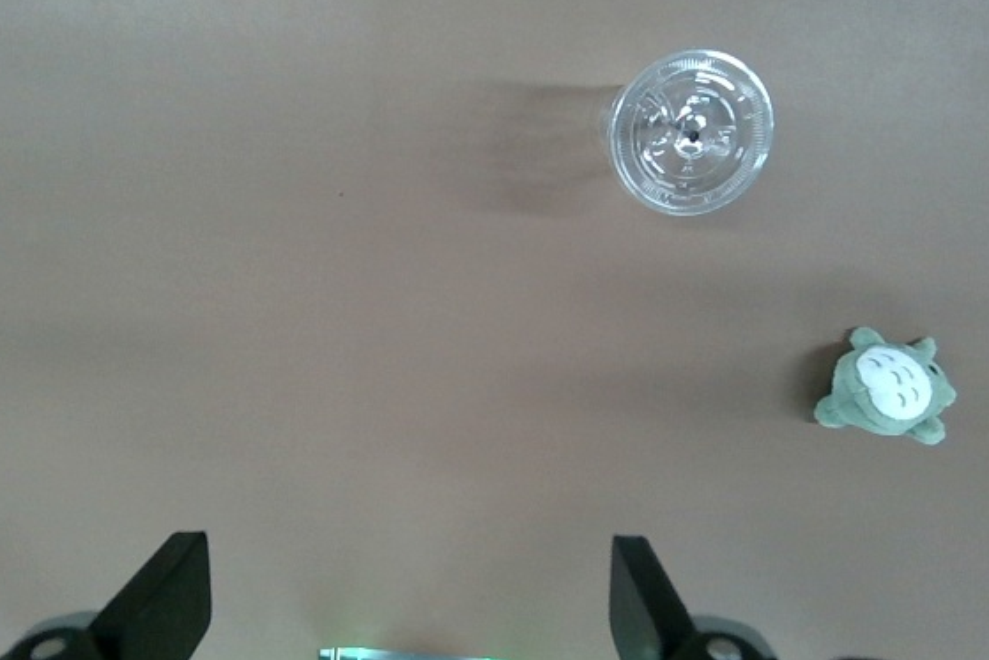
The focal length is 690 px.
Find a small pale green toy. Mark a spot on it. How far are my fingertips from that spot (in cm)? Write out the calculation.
Where the fingertips would meet: at (417, 552), depth: about 16.4 cm
Small pale green toy: at (892, 390), depth: about 55.3 cm
Ahead = object depth - fingertip depth = 55.3 - 16.4 = 38.9 cm
Right of the fingertips: about 36.1 cm
Down from the fingertips: about 1.1 cm
Straight-line distance = sqrt(ahead^2 + right^2 + down^2) = sqrt(38.9^2 + 36.1^2 + 1.1^2) = 53.1 cm
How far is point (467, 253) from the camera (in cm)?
58.3
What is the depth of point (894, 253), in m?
0.59
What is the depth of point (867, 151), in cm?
56.0
